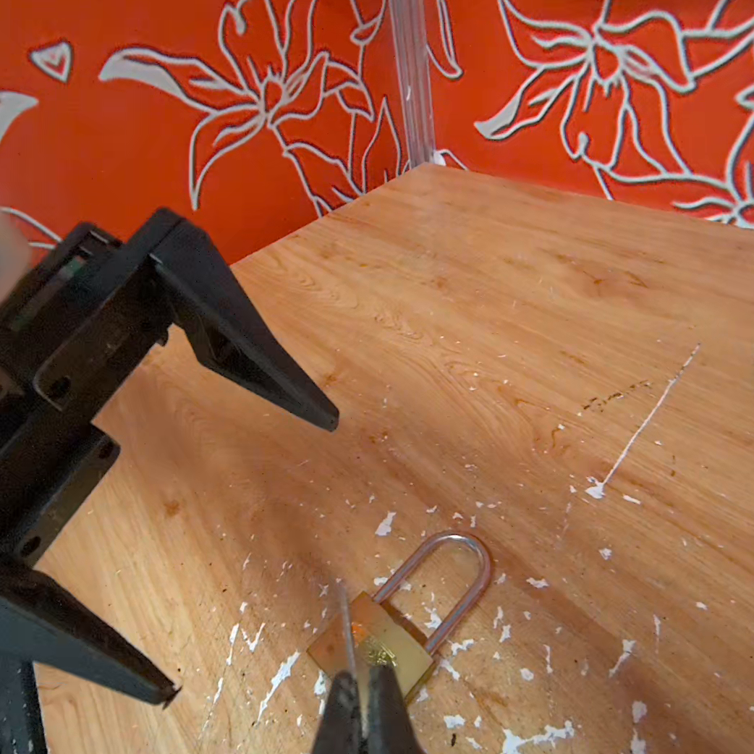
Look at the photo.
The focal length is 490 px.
The distance from the gripper fingertips to the brass padlock @ (383,640) is what? Answer: 18.3 centimeters
